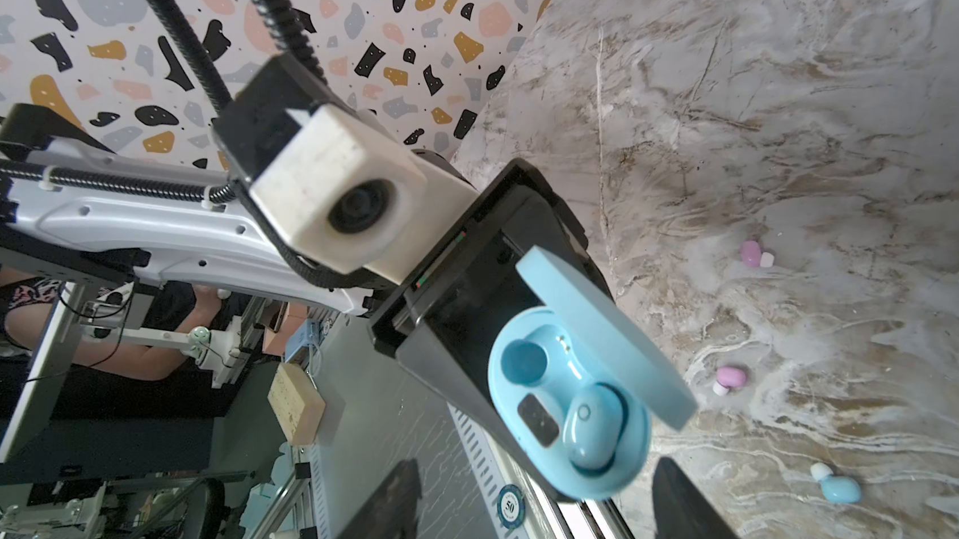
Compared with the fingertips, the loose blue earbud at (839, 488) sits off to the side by 204 millimeters right.
